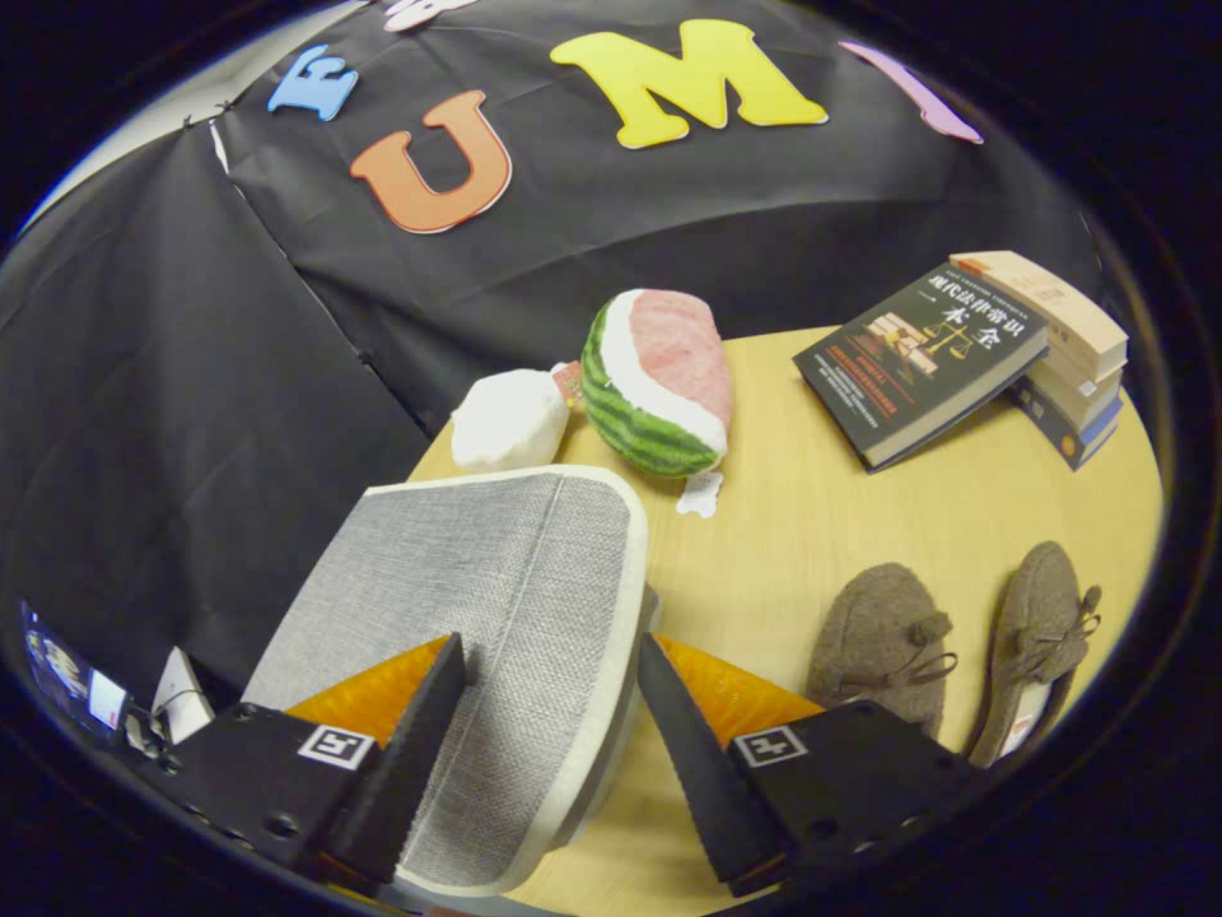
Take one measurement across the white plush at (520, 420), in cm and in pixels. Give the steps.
Real size ≈ 13.1 cm
Edges: (453, 420), (567, 420)
Size in the image = 567 − 453 = 114 px
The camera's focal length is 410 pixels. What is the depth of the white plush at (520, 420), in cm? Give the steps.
Depth = focal length × real size ÷ size in the image = 410 × 13.1 ÷ 114 = 47.1 cm
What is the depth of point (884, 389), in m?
0.279
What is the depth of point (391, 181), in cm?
53.1
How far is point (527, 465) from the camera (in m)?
0.452
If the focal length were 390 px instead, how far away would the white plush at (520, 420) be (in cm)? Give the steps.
Depth = focal length × real size ÷ size in the image = 390 × 13.1 ÷ 114 = 44.8 cm
